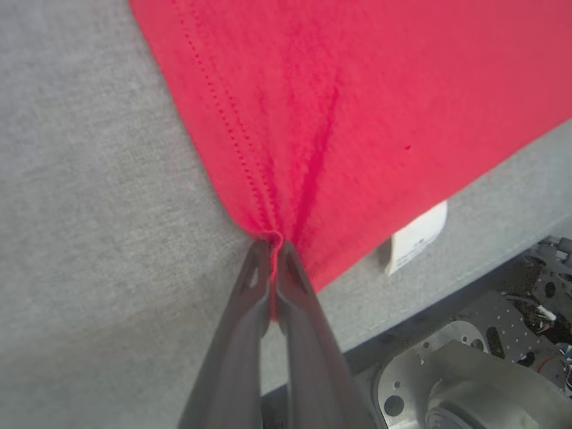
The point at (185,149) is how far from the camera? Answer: 91 millimetres
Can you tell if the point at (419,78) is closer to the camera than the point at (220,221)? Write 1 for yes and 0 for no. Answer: 0
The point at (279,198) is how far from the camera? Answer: 105 millimetres
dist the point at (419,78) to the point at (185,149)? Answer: 100 millimetres
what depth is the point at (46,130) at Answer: 77 millimetres
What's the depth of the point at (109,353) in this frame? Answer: 86 millimetres
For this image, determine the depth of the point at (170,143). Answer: 89 millimetres
